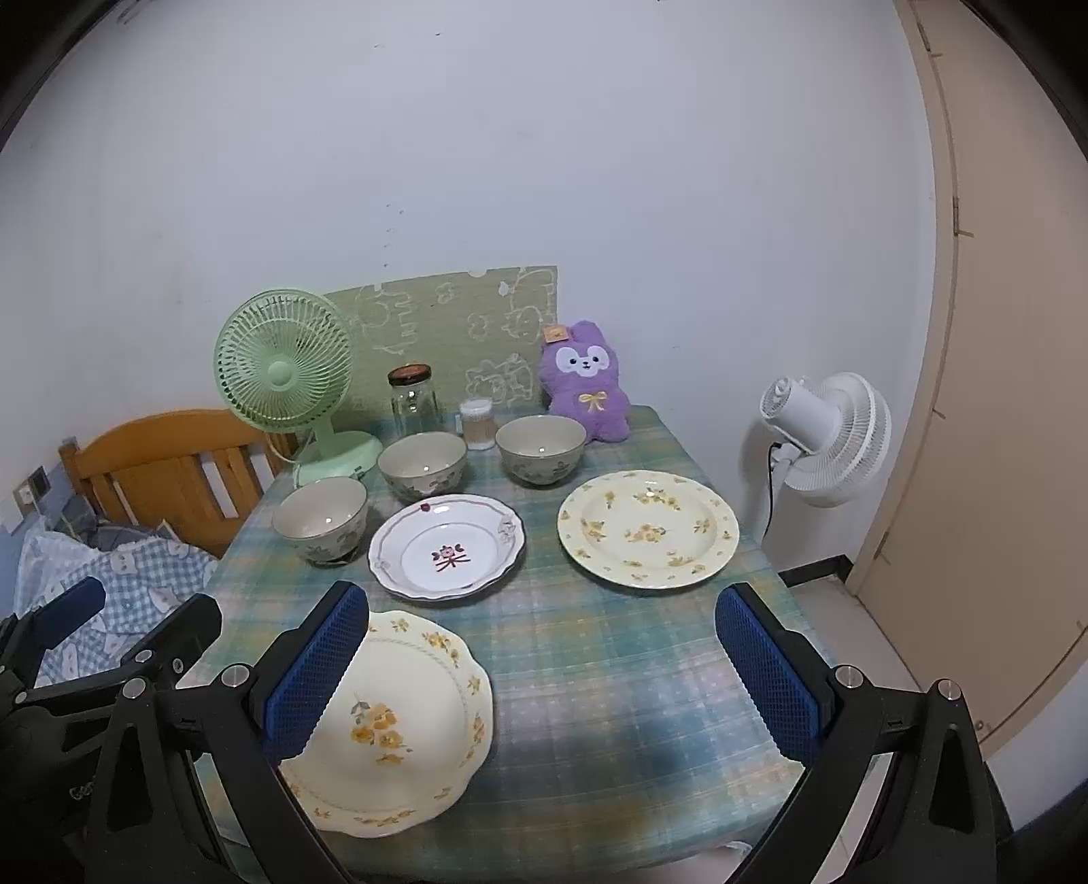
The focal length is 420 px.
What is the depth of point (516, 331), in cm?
72.7
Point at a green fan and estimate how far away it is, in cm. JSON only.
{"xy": [285, 345], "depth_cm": 46.1}
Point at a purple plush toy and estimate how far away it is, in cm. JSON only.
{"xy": [579, 369], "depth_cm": 66.6}
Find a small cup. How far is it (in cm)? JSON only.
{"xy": [323, 517], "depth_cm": 47.6}
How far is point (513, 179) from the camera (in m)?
0.586
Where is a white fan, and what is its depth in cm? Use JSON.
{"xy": [833, 425], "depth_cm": 65.7}
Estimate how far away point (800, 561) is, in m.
1.189
